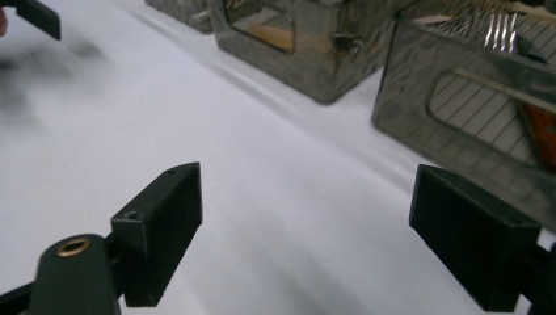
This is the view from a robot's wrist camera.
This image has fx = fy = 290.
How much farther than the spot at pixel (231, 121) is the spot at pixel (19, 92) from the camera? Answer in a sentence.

The distance from the camera to the spot at pixel (19, 92) exceeds that to the spot at pixel (231, 121) by 5.0 centimetres.

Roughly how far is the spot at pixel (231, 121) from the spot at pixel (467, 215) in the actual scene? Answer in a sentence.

Between the spot at pixel (231, 121) and the spot at pixel (467, 215), the distance is 17.3 centimetres.

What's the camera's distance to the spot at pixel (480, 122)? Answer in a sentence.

Judging by eye, the spot at pixel (480, 122) is 20.0 centimetres from the camera.

